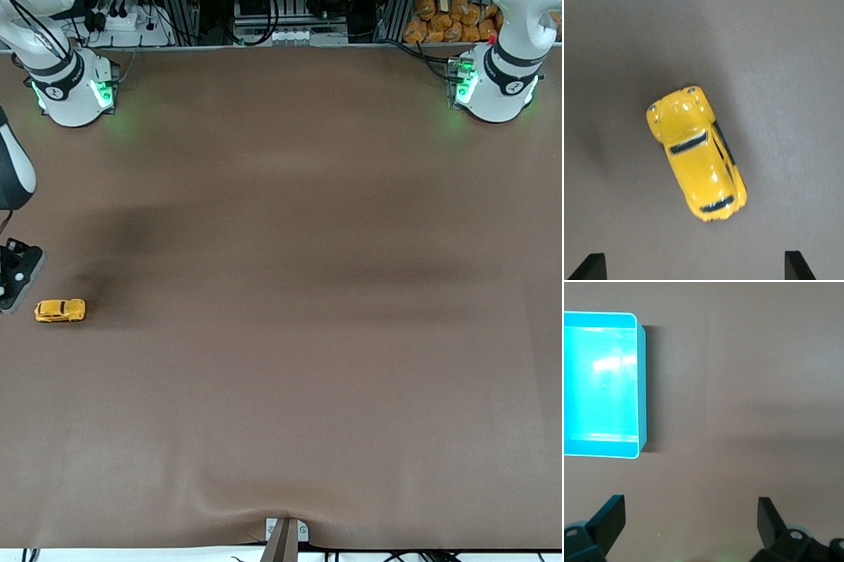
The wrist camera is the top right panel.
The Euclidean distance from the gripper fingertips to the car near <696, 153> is 6.4 centimeters.
